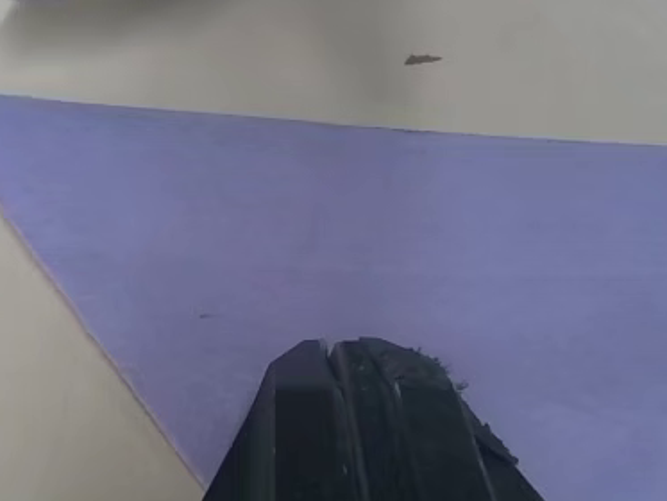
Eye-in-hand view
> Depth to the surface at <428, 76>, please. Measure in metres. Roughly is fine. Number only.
0.13
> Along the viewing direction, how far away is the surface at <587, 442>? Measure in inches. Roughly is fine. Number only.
4
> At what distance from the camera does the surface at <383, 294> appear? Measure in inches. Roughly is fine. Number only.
4
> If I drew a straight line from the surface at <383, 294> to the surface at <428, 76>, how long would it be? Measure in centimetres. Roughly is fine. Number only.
5
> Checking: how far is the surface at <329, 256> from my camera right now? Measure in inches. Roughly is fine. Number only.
4
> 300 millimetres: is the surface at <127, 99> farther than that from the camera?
No
